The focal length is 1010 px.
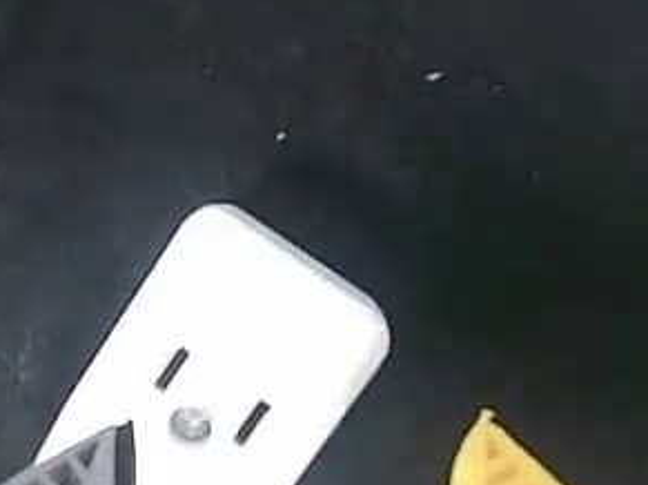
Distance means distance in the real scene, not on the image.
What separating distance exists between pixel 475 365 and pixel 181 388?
4.3cm

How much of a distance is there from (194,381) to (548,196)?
54 millimetres

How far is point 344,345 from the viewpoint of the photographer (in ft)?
0.410

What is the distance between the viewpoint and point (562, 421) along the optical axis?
14.6 cm

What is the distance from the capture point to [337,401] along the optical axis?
12.6cm

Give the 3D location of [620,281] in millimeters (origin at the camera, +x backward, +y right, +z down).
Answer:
(-143, 39, 5)

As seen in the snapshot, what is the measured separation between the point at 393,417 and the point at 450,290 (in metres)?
0.020

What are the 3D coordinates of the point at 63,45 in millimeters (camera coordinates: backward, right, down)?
(-142, -37, -28)

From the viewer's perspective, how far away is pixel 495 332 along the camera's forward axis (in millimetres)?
145

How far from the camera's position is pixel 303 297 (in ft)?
0.410

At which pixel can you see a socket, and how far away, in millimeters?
(217,406), 127 millimeters

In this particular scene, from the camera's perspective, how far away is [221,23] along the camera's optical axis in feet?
0.463

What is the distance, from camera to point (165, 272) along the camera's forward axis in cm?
12.7

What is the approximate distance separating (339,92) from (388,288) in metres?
0.028

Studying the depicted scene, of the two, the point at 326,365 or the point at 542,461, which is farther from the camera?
the point at 542,461

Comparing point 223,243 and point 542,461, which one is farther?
point 542,461

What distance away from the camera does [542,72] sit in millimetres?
140
